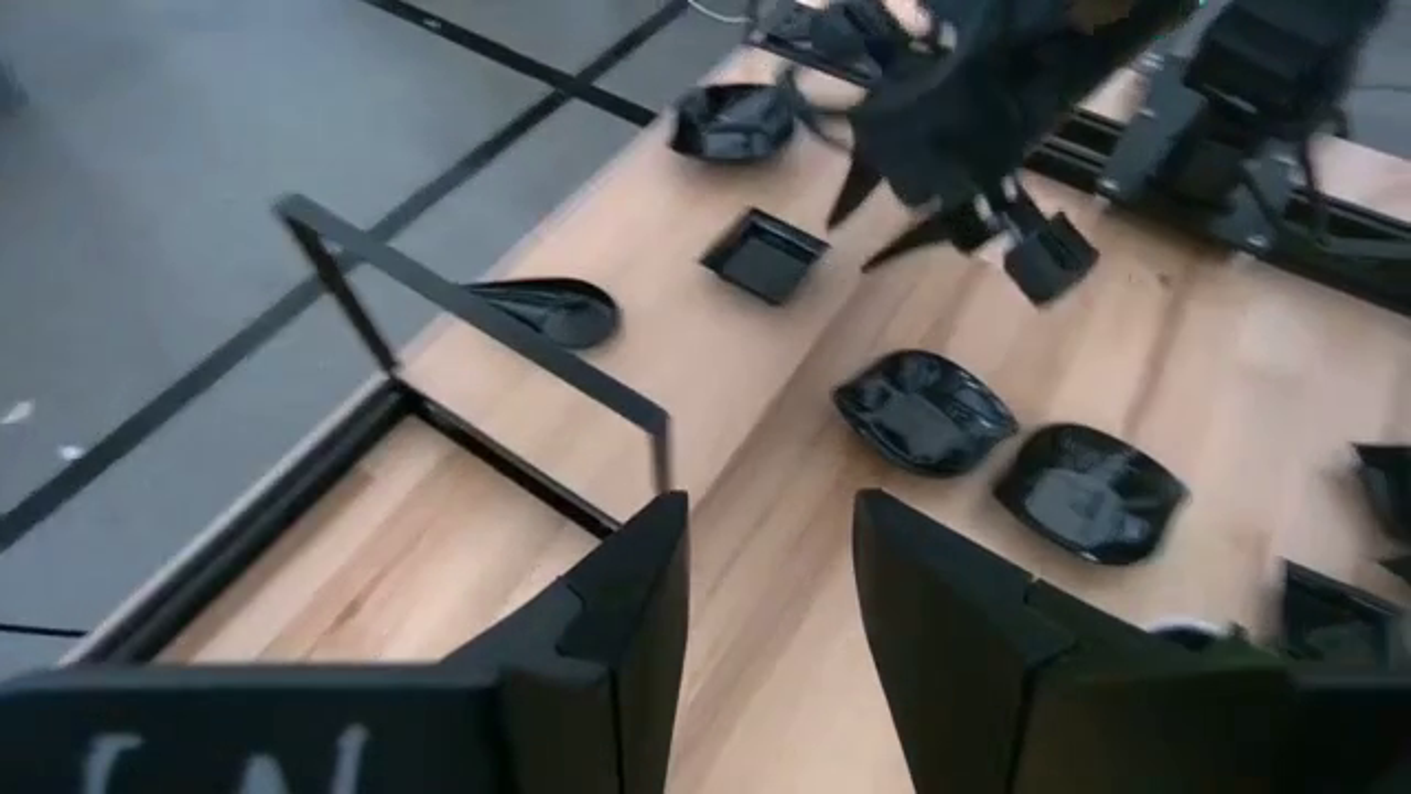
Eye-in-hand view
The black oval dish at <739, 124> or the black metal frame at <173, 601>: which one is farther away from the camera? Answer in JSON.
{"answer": "black oval dish"}
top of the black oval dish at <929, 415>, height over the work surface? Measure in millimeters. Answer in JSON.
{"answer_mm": 31}
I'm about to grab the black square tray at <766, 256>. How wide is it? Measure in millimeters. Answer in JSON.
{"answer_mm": 57}
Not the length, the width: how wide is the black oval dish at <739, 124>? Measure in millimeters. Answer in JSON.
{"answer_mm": 83}
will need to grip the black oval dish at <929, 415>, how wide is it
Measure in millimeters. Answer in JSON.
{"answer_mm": 85}
